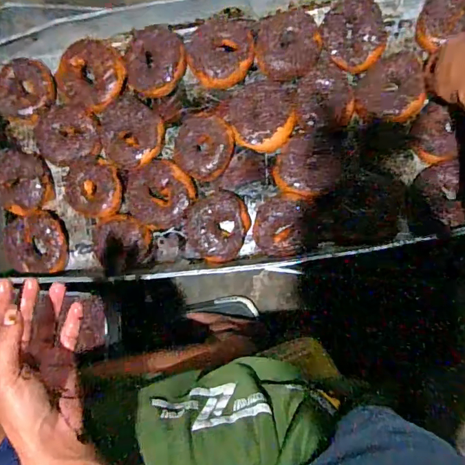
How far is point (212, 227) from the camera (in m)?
0.649
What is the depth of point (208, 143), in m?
0.651
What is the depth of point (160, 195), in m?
0.651
